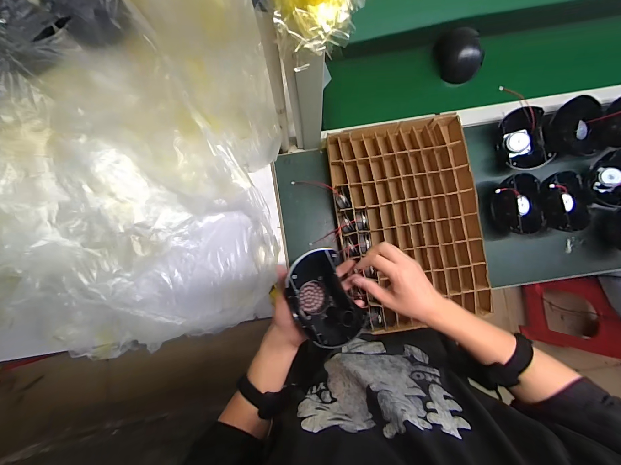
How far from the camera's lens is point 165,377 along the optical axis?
60.56 inches

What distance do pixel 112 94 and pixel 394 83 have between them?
66.1 cm

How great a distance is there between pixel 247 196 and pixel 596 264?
82.9 centimetres

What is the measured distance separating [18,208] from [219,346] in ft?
4.481

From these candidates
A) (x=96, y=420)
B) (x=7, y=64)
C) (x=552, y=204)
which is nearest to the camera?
(x=7, y=64)

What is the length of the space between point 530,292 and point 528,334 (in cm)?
22.8

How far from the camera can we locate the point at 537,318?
1270 mm

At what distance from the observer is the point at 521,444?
0.807 feet

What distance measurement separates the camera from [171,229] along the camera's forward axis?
60.9 cm

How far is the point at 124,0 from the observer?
48.6 centimetres

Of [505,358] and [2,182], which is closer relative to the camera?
[505,358]

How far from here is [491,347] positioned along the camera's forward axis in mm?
367

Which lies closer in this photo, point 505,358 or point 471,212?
point 505,358

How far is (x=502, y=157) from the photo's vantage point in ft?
2.120

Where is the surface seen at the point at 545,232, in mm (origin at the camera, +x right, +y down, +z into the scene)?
(556, 1, 662)

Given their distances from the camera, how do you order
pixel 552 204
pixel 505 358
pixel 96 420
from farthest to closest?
pixel 96 420, pixel 552 204, pixel 505 358

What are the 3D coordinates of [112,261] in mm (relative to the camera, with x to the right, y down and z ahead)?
(-395, 57, 559)

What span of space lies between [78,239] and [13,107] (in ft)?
0.768

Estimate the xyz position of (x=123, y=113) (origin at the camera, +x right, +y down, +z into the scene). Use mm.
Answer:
(-354, -225, 529)

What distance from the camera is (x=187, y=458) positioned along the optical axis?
1151 millimetres

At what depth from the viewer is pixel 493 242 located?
2.388 feet

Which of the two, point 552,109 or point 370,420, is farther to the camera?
point 552,109

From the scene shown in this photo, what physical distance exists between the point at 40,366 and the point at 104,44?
5.604 feet
